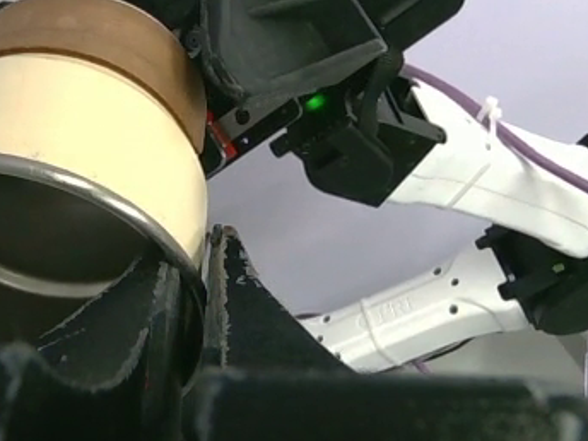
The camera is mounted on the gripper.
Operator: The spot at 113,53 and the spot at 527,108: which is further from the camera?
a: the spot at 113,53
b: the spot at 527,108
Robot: b
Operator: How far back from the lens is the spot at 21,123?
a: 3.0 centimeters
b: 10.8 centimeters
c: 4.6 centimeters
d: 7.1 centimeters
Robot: b
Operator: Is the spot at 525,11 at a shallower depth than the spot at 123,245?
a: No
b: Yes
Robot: a
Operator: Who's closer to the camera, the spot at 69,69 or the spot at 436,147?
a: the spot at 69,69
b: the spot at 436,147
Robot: a
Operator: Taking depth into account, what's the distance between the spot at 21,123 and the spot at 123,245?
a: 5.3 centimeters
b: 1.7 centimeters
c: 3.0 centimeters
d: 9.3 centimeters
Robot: a
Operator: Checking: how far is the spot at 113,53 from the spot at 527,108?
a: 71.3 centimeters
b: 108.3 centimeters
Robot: a
